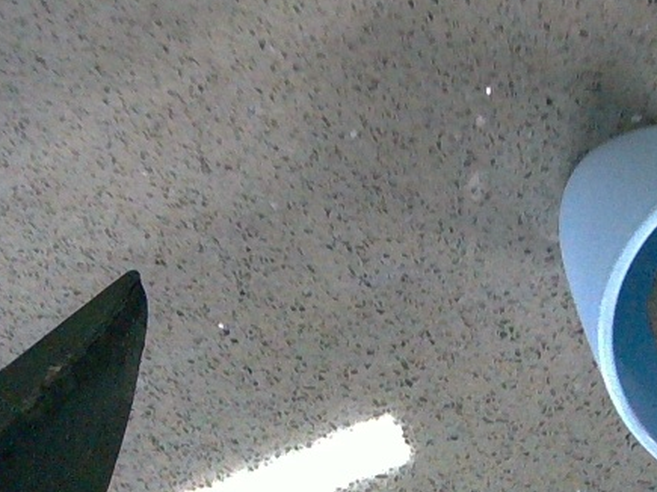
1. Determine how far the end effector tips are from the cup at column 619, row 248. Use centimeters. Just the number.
5.2
